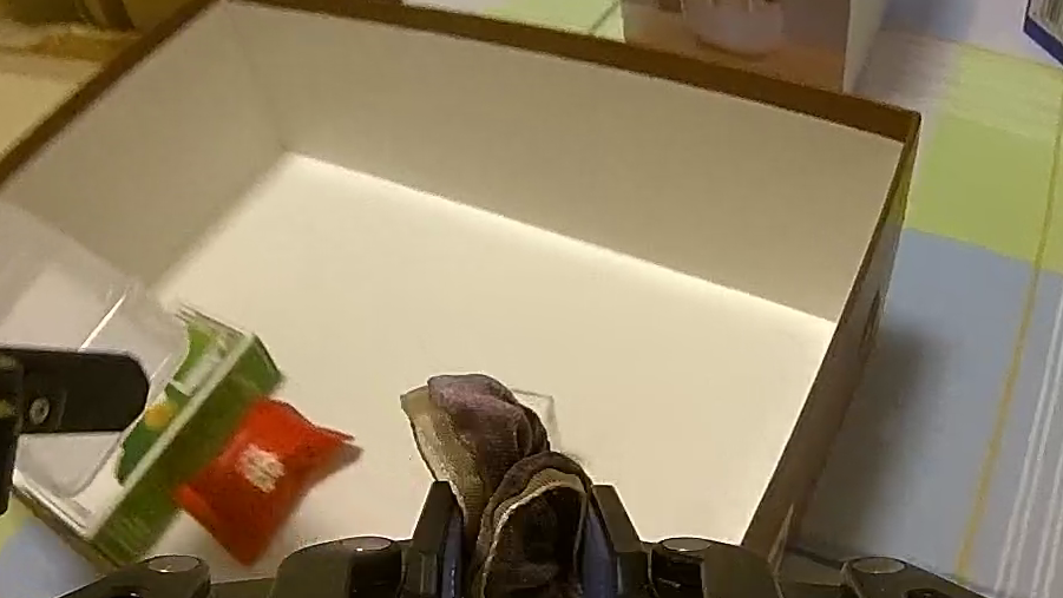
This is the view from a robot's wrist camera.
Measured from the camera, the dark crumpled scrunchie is 4.7 inches away.
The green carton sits 13.0 inches from the camera.
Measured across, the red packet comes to 1.4 inches.
